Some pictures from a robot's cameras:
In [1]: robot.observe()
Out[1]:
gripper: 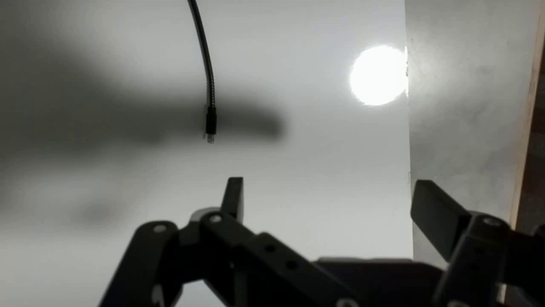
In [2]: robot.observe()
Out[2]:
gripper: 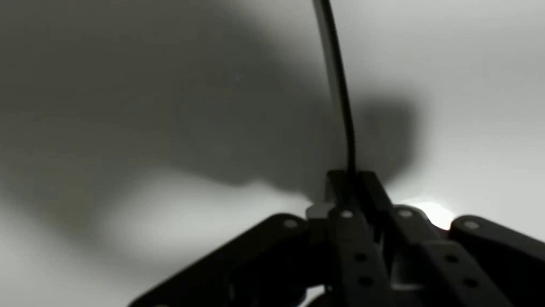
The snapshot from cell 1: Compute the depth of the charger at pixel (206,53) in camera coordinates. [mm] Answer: Roughly 209 mm.
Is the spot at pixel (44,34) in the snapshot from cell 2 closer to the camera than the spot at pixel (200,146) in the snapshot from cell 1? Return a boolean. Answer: True
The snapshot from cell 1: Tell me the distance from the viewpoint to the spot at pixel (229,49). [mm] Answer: Roughly 213 mm.
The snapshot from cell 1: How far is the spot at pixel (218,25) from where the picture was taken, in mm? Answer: Roughly 207 mm.
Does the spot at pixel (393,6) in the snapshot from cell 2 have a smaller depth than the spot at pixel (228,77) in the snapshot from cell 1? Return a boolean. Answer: True
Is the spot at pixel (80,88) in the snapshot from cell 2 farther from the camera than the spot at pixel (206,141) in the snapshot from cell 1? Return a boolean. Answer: False
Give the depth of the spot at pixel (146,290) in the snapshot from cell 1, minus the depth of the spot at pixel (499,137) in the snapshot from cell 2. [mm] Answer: -90 mm.
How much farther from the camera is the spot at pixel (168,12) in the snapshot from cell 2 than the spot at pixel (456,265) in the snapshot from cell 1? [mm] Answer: 77 mm.
